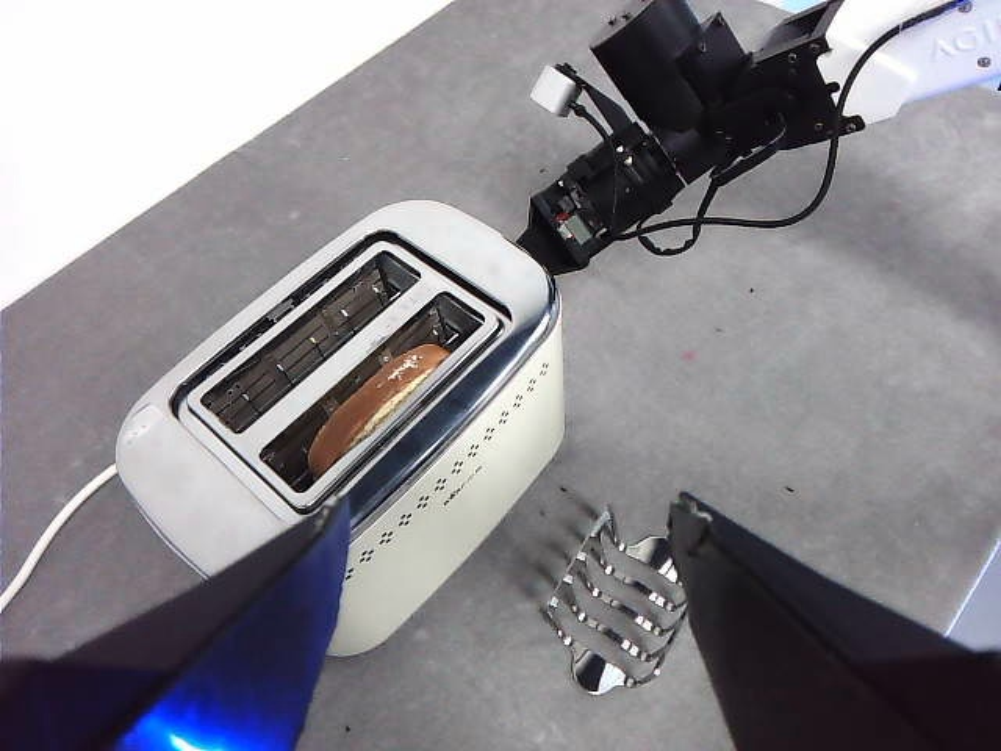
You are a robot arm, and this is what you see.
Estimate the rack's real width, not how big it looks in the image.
0.087 metres.
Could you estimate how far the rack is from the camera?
0.486 metres.
